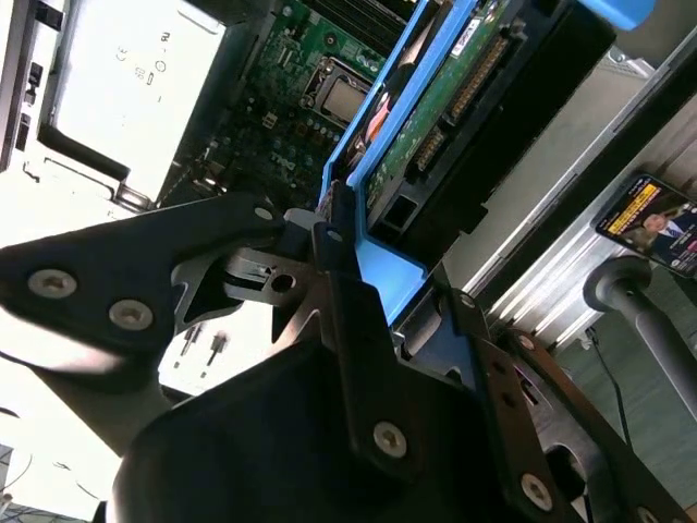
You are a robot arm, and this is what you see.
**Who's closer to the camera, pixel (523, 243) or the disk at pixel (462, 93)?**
disk at pixel (462, 93)

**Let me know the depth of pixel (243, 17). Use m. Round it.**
0.30

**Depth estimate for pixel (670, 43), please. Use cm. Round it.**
26

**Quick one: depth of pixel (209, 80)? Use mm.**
277

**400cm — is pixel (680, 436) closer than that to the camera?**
yes

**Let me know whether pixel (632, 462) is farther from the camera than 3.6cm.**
yes

